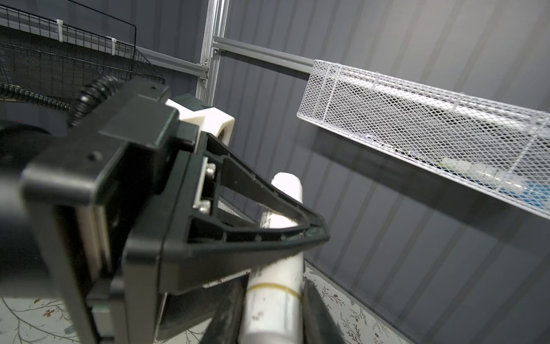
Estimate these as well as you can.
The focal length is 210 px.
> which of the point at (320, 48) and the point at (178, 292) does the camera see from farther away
It's the point at (320, 48).
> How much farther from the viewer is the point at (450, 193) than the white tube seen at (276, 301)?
335 mm.
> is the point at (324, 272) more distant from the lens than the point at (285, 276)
Yes
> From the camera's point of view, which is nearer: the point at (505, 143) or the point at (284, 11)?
Closer: the point at (505, 143)
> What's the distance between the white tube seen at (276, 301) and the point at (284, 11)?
approx 655 mm
